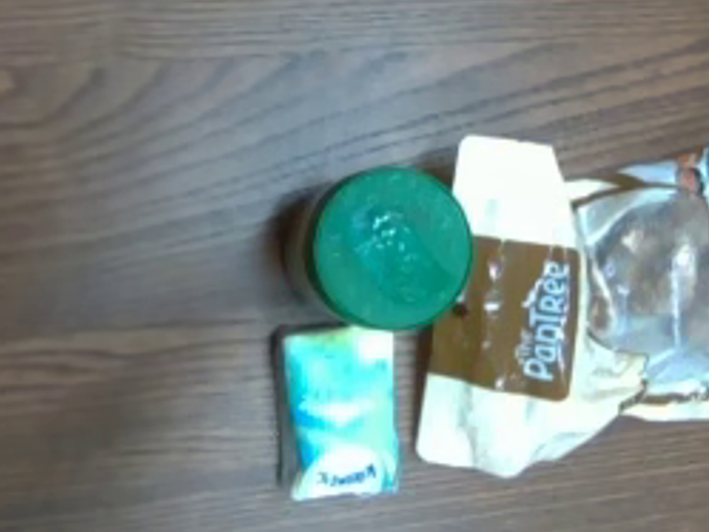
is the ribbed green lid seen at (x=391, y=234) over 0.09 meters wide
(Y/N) N.
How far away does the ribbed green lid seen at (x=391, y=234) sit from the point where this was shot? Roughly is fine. 0.37 meters.
